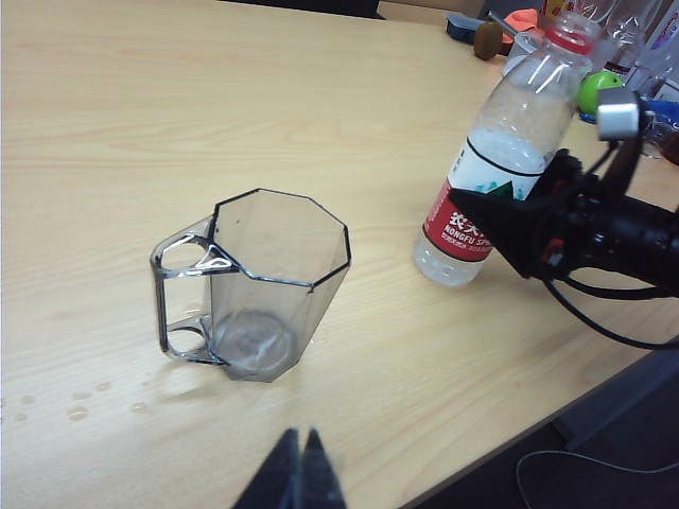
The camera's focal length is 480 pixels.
[INFO] the mug side relative to gripper (left/right): left
[INFO] the bottle side relative to gripper (left/right): right
[INFO] camera-to-bottle distance: 347 mm
[INFO] depth reading for the mug: 248 mm
